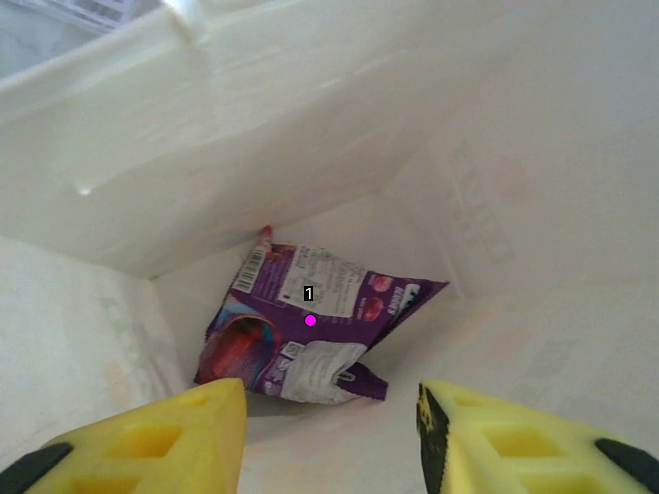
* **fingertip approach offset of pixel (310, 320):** 166mm
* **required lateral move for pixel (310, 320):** Left
